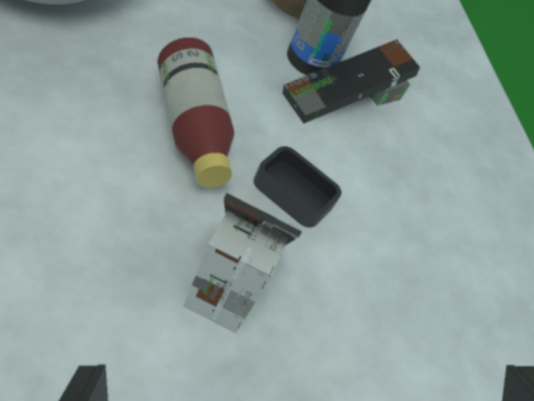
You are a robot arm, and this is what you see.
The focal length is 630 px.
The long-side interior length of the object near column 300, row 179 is 6 cm.
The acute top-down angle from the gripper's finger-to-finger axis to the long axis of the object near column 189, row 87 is 77°.
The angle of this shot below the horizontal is 50°.
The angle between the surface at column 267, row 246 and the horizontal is 0°.
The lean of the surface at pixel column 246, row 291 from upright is 0°.
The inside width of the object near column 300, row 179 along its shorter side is 4 cm.
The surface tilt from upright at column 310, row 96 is 77°.
